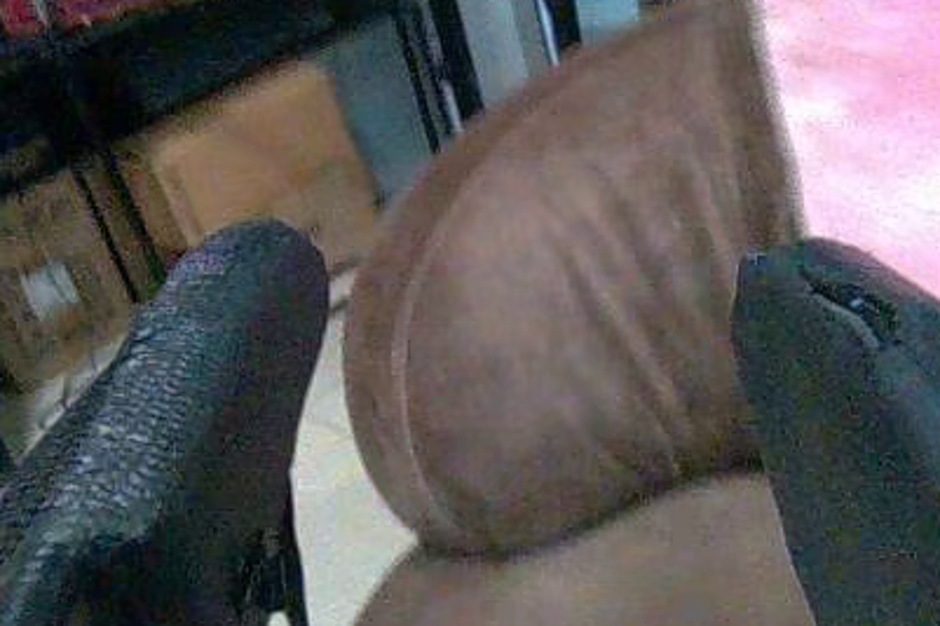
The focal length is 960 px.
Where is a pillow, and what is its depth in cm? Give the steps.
Location: (537, 362)
Endpoints: (505, 104), (657, 493)
Size in pixels = √((657 - 505)² + (493 - 104)²) = 418 px
Physical size ≈ 32.3 cm
Depth = focal length × physical size / size in pixels = 960 × 32.3 / 418 = 74.2 cm
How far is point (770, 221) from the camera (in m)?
0.679
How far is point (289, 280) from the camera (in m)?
0.090
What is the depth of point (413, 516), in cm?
72.2
